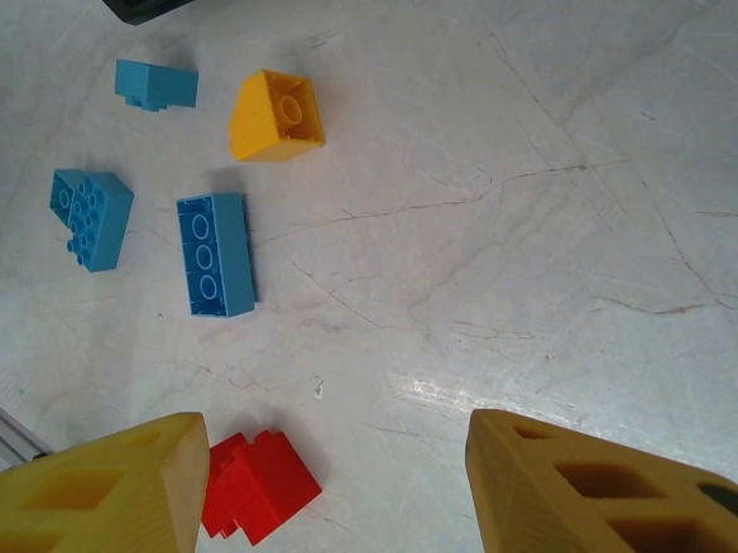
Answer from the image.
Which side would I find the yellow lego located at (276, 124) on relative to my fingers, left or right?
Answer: left
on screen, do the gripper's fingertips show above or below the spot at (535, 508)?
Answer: above
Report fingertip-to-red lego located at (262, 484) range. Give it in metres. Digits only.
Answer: 0.176
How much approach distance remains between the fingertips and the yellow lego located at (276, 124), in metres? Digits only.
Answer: 0.145
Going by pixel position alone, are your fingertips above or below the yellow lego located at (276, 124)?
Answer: below
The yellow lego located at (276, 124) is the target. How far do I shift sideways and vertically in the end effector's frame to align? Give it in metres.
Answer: 0.024 to the left / 0.028 up
